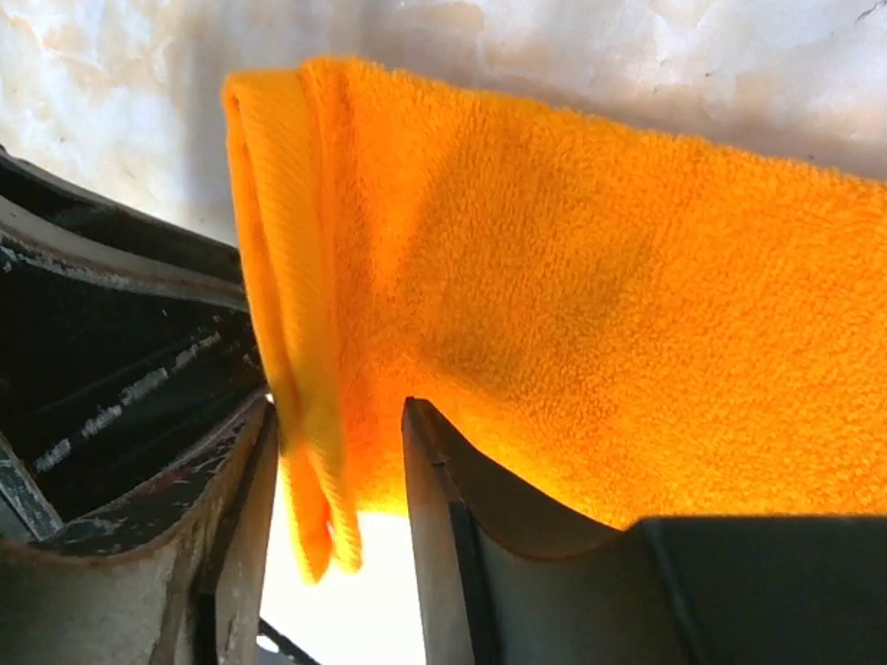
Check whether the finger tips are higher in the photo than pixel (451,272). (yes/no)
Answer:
no
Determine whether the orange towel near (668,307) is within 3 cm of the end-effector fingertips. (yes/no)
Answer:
no
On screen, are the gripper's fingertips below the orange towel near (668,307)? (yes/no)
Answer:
yes
